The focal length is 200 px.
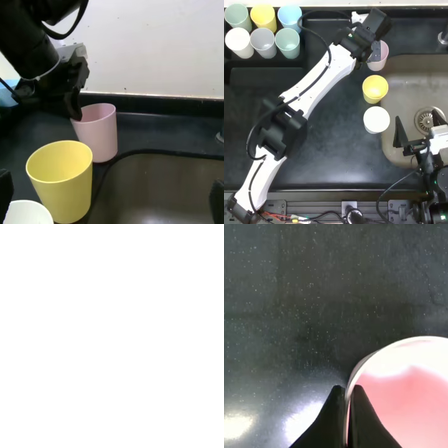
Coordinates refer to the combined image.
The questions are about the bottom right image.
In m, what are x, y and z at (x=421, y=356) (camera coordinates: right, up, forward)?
(0.056, -0.013, 0.132)

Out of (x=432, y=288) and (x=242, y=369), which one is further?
(x=432, y=288)

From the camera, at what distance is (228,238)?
0.506 feet

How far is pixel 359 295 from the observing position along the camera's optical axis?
17.6 centimetres

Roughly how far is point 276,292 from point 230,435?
0.374 ft

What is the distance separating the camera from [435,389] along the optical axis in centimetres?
13.1

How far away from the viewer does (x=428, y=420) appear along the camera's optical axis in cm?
12.8

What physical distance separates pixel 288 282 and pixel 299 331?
4.1 cm

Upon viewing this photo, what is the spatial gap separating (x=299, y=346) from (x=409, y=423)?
0.098m

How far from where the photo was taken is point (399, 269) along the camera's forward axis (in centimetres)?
18.7

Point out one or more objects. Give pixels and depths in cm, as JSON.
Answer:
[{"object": "pale pink plastic cup", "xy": [434, 392], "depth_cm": 13.1}]

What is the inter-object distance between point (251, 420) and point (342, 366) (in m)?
0.082

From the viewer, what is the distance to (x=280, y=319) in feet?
0.527

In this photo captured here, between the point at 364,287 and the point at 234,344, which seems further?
the point at 364,287

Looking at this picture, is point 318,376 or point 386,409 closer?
point 386,409

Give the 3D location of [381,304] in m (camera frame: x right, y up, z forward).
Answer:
(0.040, 0.029, 0.181)

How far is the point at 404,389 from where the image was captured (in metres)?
0.146

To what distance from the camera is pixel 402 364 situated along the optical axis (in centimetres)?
14.7
